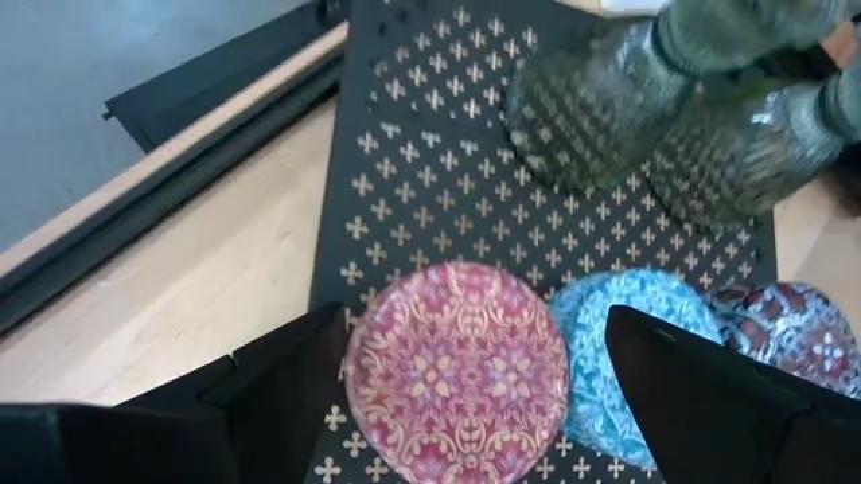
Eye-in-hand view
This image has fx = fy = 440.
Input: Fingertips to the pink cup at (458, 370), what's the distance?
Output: 1.5 centimetres in a straight line.
